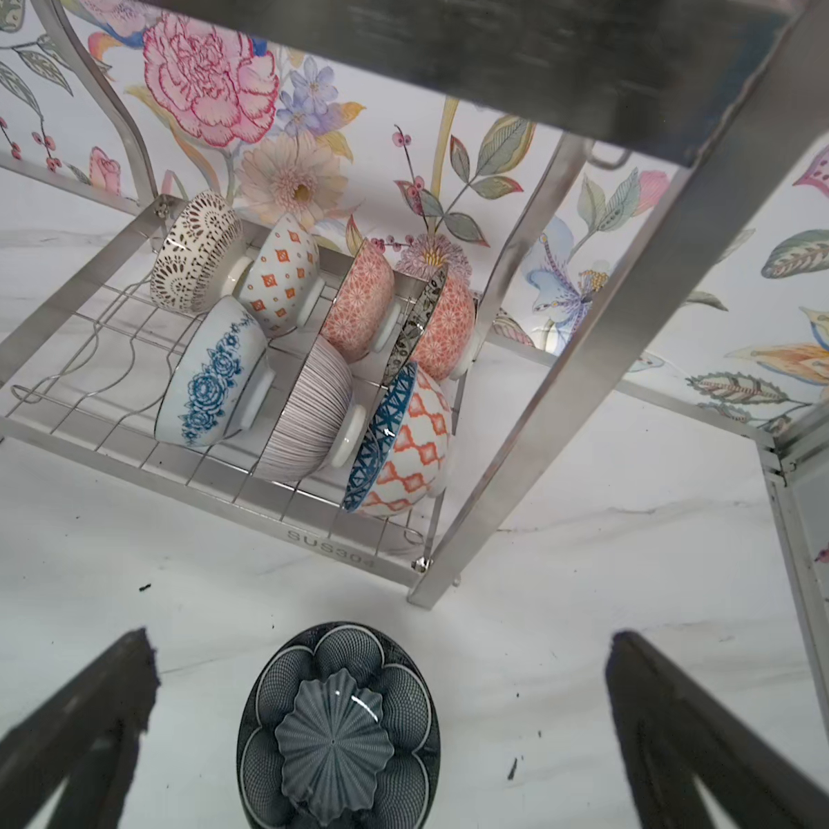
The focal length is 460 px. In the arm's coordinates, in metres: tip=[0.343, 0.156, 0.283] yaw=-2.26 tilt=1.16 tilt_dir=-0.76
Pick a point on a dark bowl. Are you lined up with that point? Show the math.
Dark bowl: at (336, 734)
Spot straight below the gripper: (312, 750)
Error right in the picture ≈ 0.015 m
Error up in the picture ≈ 0.008 m
Picture right, in the arm's axes = (cos(yaw), sin(yaw)) = (cos(-2.26), sin(-2.26)) = (-0.636, -0.772)
Picture up, in the arm's axes = (-sin(yaw), cos(yaw)) = (0.772, -0.636)
Move = error right × picture right + error up × picture up = 0.015 × (-0.636, -0.772) + 0.008 × (0.772, -0.636) = (-0.003, -0.017) m
Goal = tip + move = (0.343, 0.156) + (-0.003, -0.017) = (0.340, 0.139) m
Length of the move = √((-0.003)² + (-0.017)²) = 0.017 m
Lined up (within 0.02 m)? 0.017 < 0.02, so yes
